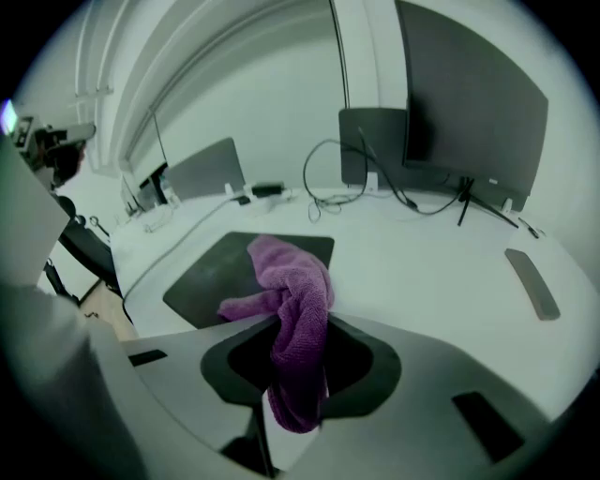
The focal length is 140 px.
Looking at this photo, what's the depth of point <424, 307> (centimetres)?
12.5
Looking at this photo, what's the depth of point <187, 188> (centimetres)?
72.3
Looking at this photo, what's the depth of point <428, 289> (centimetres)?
14.2
